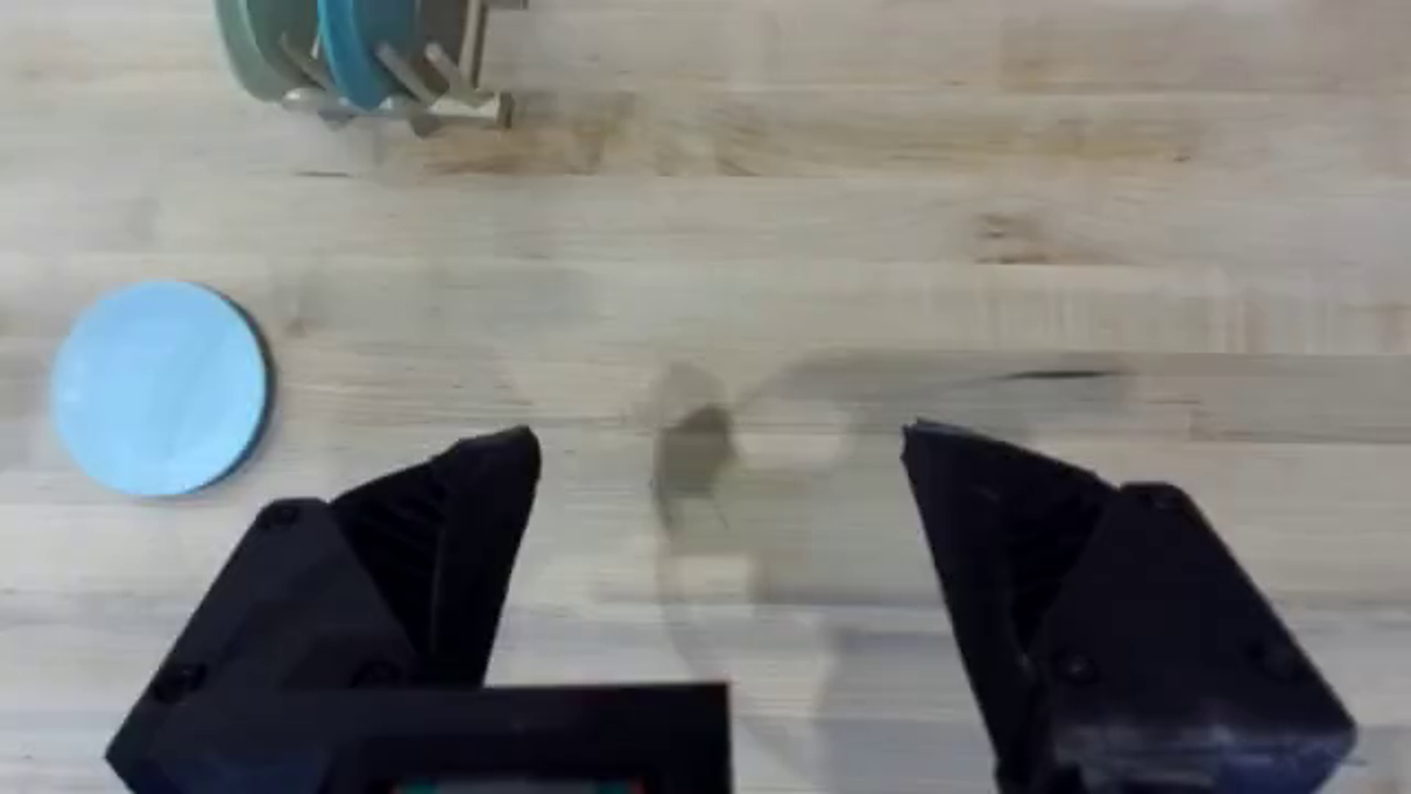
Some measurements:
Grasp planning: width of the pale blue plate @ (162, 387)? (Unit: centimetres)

About 12.3 cm.

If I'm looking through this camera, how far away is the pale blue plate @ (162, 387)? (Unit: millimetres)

431 mm or so.

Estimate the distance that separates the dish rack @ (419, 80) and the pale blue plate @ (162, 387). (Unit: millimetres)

About 216 mm, straight-line.

